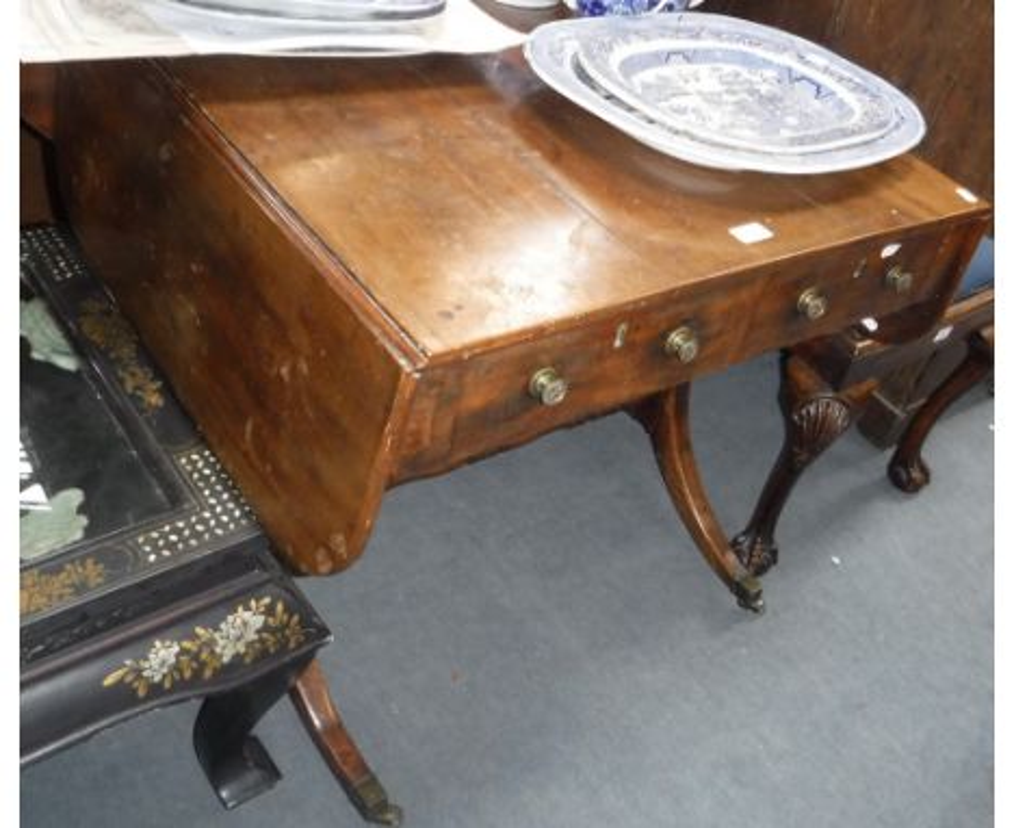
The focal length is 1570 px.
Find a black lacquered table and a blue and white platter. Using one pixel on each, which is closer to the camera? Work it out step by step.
Black lacquered table: pixel (137, 547), depth ≈ 183.0 cm
Blue and white platter: pixel (724, 92), depth ≈ 205.6 cm
Compare the depths: 183.0 < 205.6
Closer: black lacquered table
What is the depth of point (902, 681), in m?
2.784
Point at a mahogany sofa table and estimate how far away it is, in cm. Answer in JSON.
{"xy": [466, 272], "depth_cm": 167.3}
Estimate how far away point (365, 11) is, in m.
1.856
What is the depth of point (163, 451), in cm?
192.7
